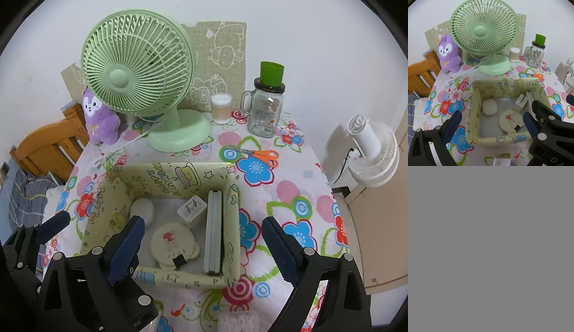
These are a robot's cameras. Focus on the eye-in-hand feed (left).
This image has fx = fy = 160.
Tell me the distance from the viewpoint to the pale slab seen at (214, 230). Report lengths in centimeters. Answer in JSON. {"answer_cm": 20.2}
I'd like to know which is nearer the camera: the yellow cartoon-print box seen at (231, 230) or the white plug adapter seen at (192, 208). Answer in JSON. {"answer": "yellow cartoon-print box"}
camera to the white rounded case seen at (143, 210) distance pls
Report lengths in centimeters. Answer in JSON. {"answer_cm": 25.5}
